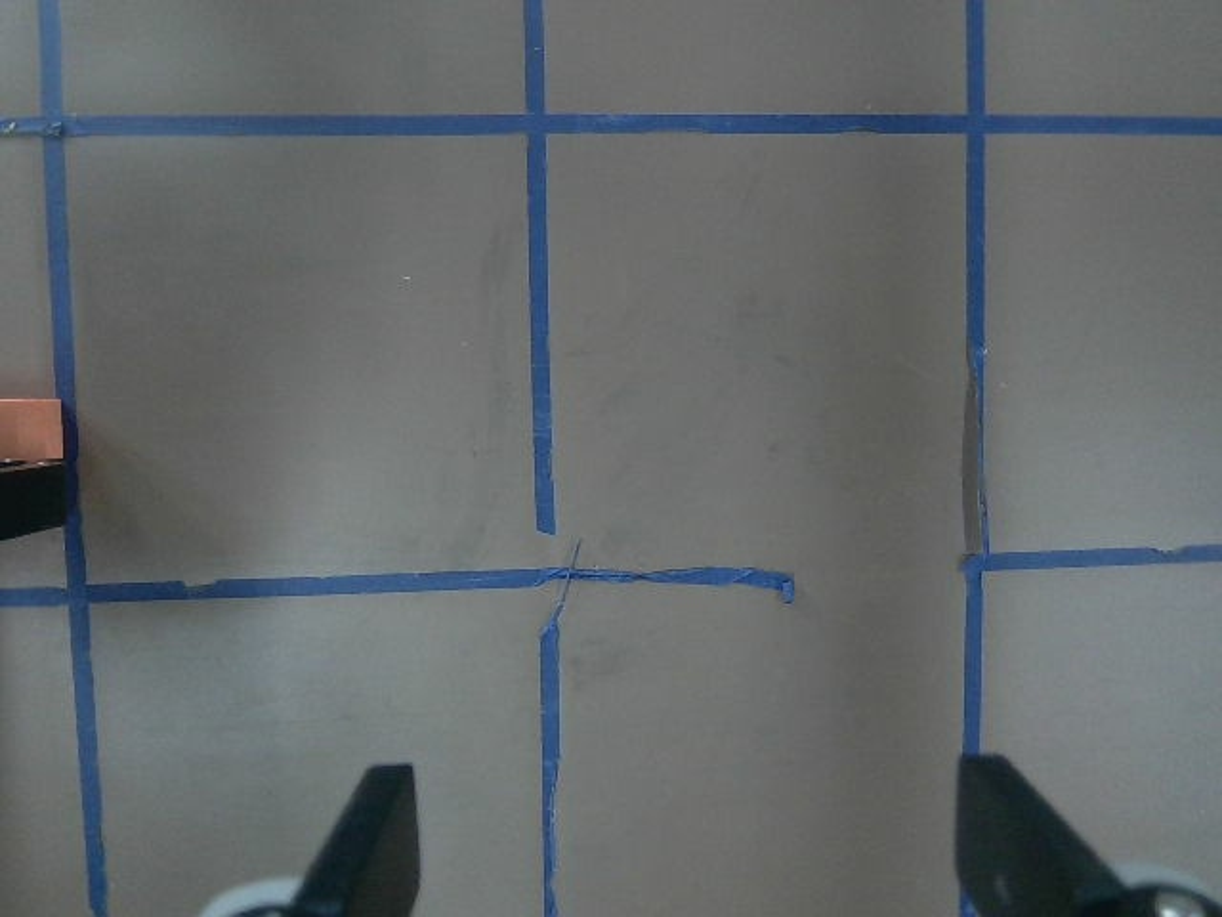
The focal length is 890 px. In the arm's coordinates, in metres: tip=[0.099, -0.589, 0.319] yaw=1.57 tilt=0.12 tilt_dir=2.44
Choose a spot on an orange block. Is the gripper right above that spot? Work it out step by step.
Orange block: pixel (31, 421)
Spot straight below the gripper: (595, 563)
Error right in the image: about -0.285 m
Error up in the image: about 0.083 m
Image right, in the arm's axes = (cos(yaw), sin(yaw)) = (cos(1.57), sin(1.57)) = (0.001, 1.000)
Image up, in the arm's axes = (-sin(yaw), cos(yaw)) = (-1.000, 0.001)
Move = error right * image right + error up * image up = -0.285 * (0.001, 1.000) + 0.083 * (-1.000, 0.001) = (-0.083, -0.285) m
Goal = tip + move = (0.099, -0.589) + (-0.083, -0.285) = (0.016, -0.874) m
Length of the move = sqrt((-0.083)^2 + (-0.285)^2) = 0.297 m
Lined up (within 0.02 m)? 0.297 >= 0.02, so no
